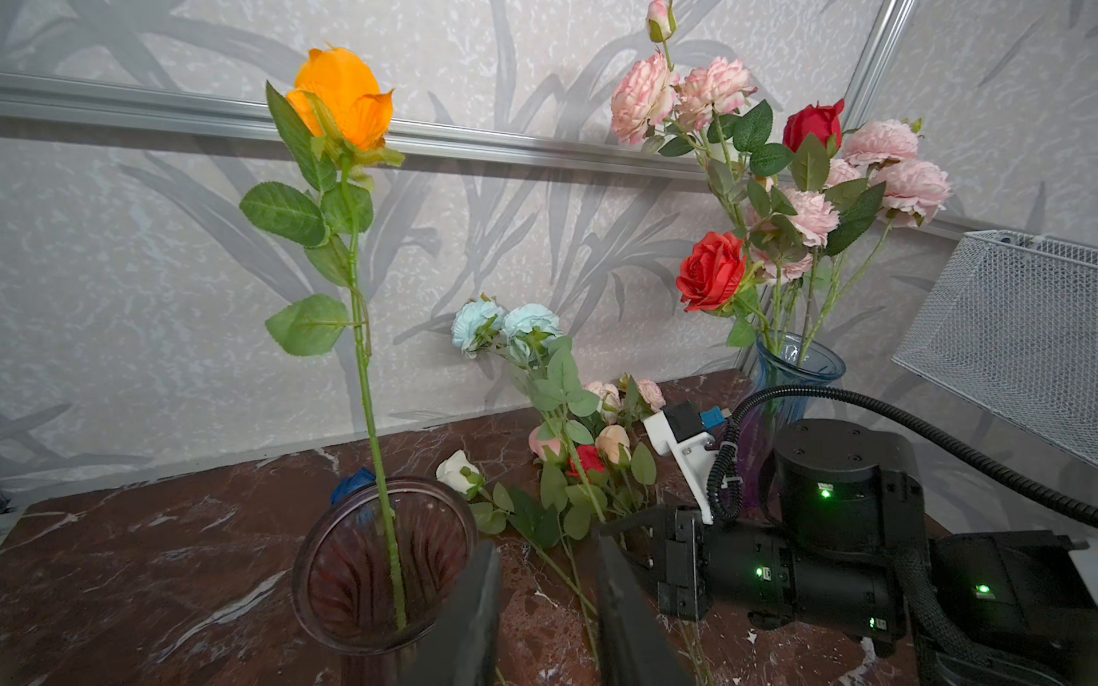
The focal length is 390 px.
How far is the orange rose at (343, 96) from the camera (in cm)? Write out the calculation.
Physical size ≈ 6.3 cm
Opposite edges: (295, 81), (392, 112)
Size in the image = √((392 − 295)² + (112 − 81)²) = 102 px
Depth = focal length × physical size / size in the image = 390 × 6.3 / 102 = 24.1 cm
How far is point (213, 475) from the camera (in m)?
0.48
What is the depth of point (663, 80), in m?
0.37
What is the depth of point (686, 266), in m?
0.41
